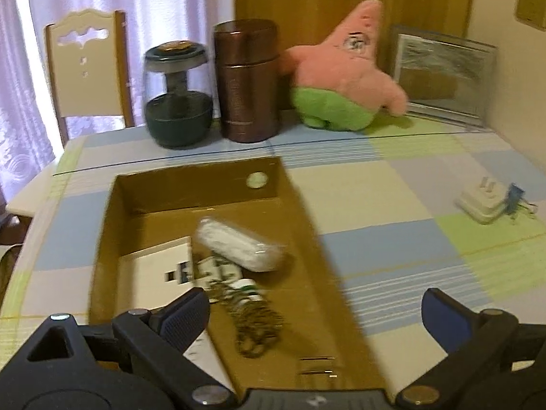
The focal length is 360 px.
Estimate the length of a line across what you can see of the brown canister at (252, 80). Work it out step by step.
True size ≈ 9.7 cm
Endpoints: (216, 81), (277, 80)
Size in the image = √((277 - 216)² + (81 - 80)²) = 61 px
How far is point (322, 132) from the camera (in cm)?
61.4
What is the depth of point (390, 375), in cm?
28.7
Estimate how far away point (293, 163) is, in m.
0.54
